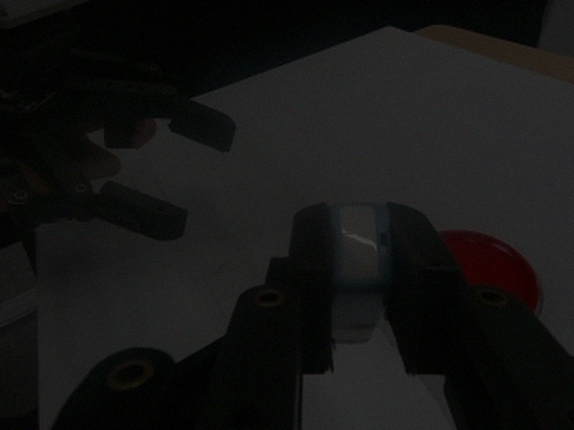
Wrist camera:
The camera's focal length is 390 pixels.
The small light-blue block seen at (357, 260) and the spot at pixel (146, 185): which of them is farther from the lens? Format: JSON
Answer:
{"result": "spot at pixel (146, 185)"}
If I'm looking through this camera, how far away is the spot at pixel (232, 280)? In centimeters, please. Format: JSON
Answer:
{"result_cm": 26.3}
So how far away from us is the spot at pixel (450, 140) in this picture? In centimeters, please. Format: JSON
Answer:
{"result_cm": 32.9}
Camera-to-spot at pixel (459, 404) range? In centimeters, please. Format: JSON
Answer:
{"result_cm": 6.7}
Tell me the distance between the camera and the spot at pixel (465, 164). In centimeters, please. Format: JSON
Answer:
{"result_cm": 30.2}
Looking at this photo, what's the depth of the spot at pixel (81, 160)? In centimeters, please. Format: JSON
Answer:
{"result_cm": 26.0}
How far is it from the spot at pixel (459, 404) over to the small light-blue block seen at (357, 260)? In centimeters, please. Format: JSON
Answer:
{"result_cm": 3.5}
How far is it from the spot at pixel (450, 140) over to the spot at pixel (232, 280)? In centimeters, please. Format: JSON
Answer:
{"result_cm": 21.9}
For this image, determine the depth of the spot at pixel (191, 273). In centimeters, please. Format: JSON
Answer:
{"result_cm": 27.6}
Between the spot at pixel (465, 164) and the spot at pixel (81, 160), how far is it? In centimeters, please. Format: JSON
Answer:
{"result_cm": 27.7}
